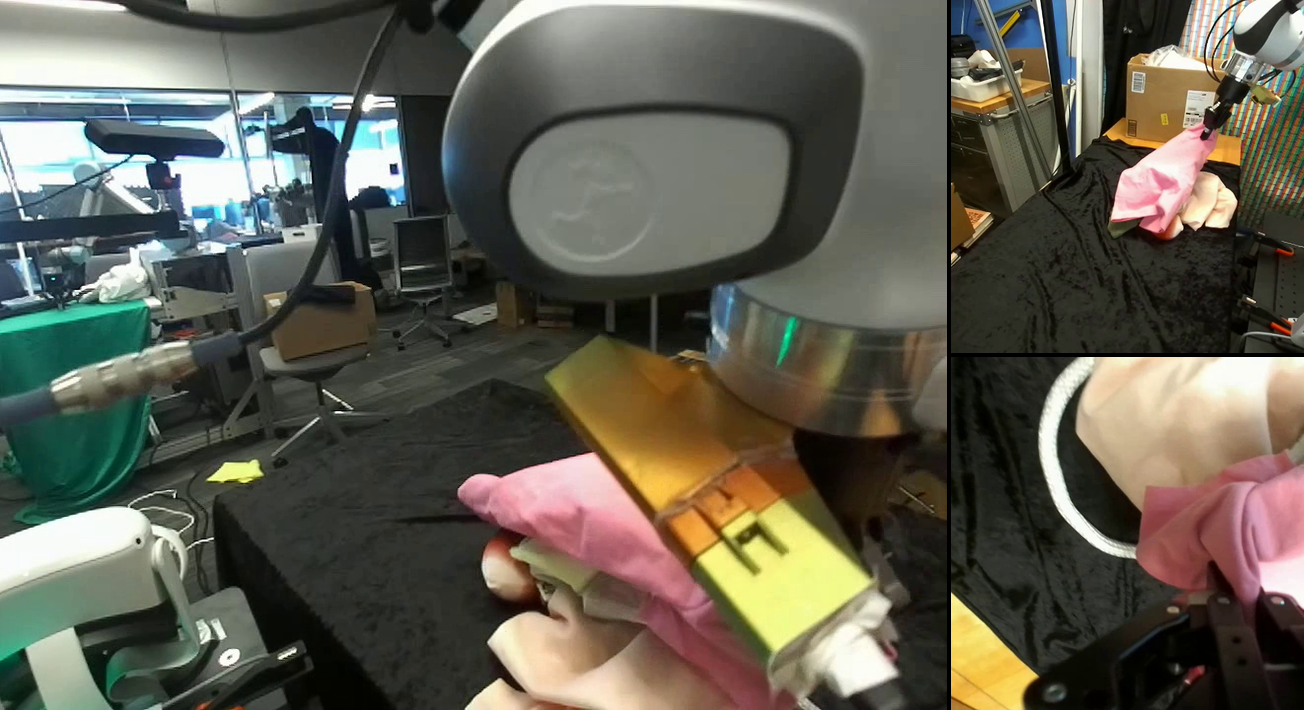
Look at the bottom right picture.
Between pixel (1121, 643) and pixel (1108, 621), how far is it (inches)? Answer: Roughly 12.2 inches.
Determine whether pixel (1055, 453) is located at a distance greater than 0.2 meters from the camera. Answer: Yes.
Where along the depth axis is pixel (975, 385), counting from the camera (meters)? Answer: Roughly 0.268 meters.
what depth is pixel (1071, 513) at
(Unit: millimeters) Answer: Roughly 324 millimeters.
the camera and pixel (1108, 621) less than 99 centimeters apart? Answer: Yes.
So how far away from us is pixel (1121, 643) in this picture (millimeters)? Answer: Roughly 103 millimeters.
